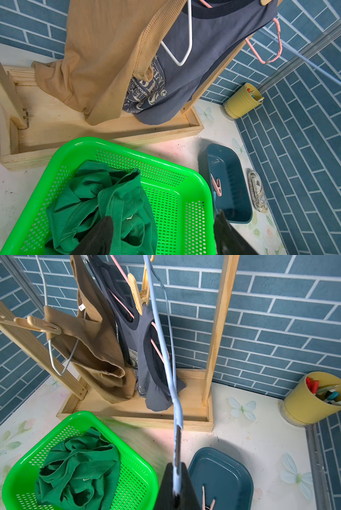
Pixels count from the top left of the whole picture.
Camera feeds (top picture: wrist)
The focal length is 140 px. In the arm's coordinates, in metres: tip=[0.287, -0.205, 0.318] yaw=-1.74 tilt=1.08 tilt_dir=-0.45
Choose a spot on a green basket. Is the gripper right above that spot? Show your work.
Green basket: at (192, 220)
Where the gripper would land: (100, 225)
Gap right in the picture ≈ 0.221 m
Gap up in the picture ≈ 0.010 m
Picture right, in the arm's axes = (cos(yaw), sin(yaw)) = (cos(-1.74), sin(-1.74)) = (-0.168, -0.986)
Picture up, in the arm's axes = (-sin(yaw), cos(yaw)) = (0.986, -0.168)
Move = gap right × picture right + gap up × picture up = 0.221 × (-0.168, -0.986) + 0.010 × (0.986, -0.168) = (-0.027, -0.220) m
Target = tip + move = (0.287, -0.205) + (-0.027, -0.220) = (0.260, -0.425) m
Length of the move = √((-0.027)² + (-0.220)²) = 0.222 m
Lined up (within 0.02 m)? 0.222 ≥ 0.02, so no
